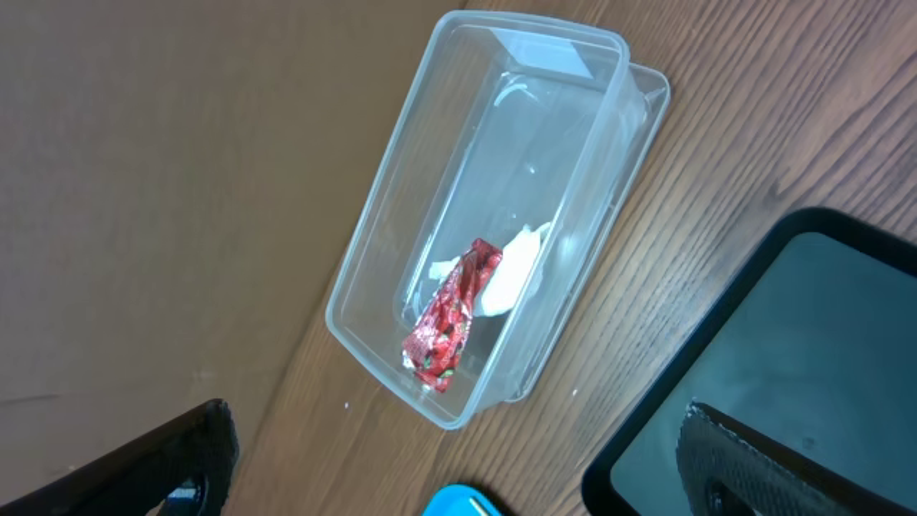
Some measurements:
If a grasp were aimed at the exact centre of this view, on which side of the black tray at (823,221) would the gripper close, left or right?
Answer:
left
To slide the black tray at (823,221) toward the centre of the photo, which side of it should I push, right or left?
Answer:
right
